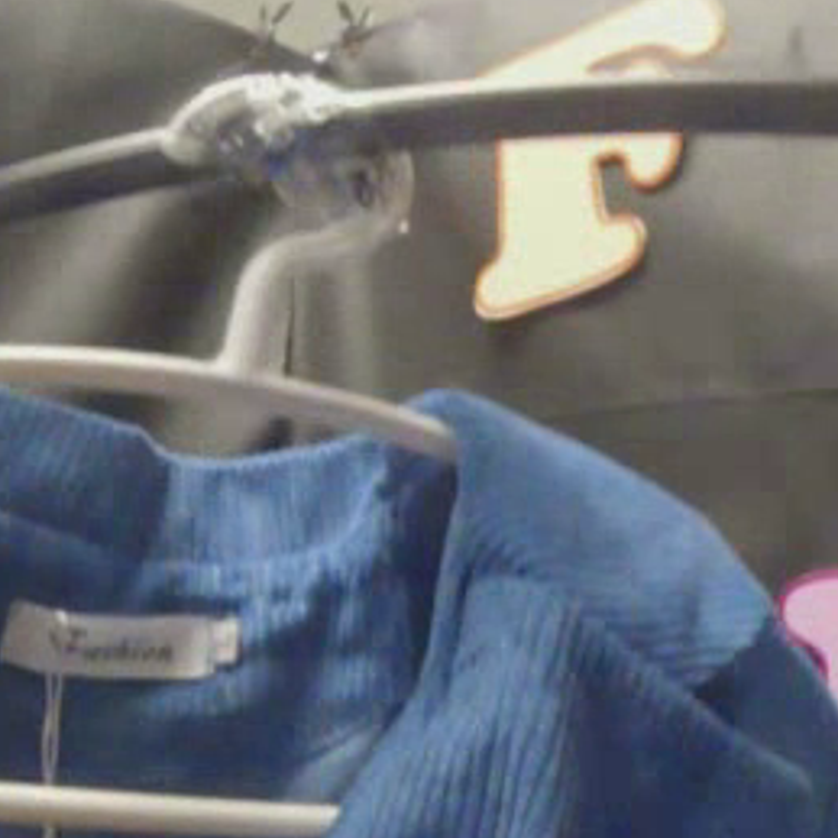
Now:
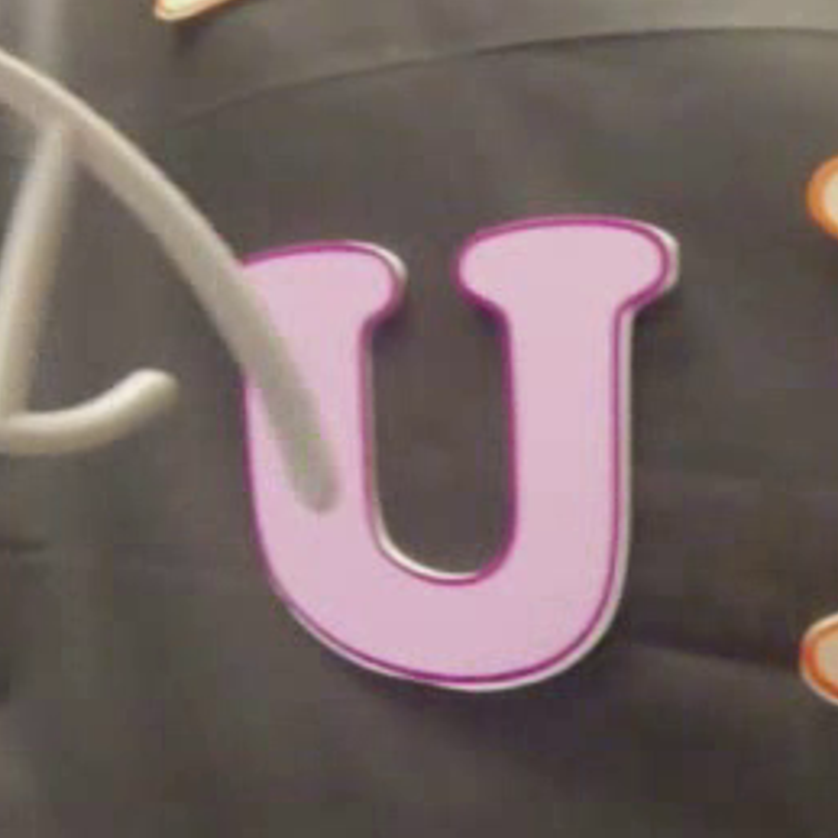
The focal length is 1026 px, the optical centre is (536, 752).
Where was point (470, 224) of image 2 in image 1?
[791, 568]
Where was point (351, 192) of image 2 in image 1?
hidden
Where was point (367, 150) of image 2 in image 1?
[692, 485]
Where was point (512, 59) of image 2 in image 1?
[820, 406]
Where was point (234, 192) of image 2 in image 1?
hidden
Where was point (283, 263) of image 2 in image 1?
hidden
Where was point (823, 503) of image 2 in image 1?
out of view
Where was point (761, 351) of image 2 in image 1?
out of view
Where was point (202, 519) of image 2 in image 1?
hidden
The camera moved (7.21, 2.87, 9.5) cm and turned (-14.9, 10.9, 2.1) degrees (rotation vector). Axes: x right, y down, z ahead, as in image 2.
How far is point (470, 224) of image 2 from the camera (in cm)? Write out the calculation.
Same point in image 1: (791, 568)
Lens distortion: too large to triangulate
Estimated depth ≈ 48.3 cm
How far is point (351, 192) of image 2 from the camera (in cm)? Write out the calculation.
Same point in image 1: hidden, so can't triangulate
Estimated depth ≈ 50.8 cm
